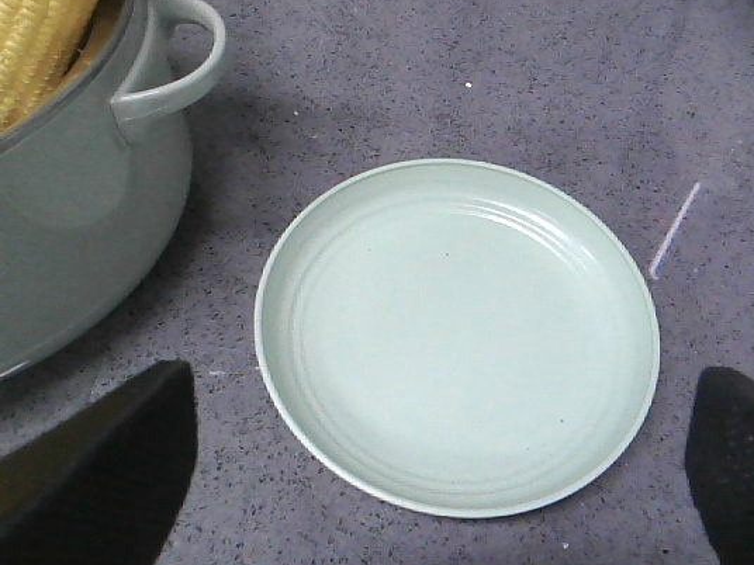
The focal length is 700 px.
Distance from the fingertips to the light green plate located at (457, 333): 23.9cm.
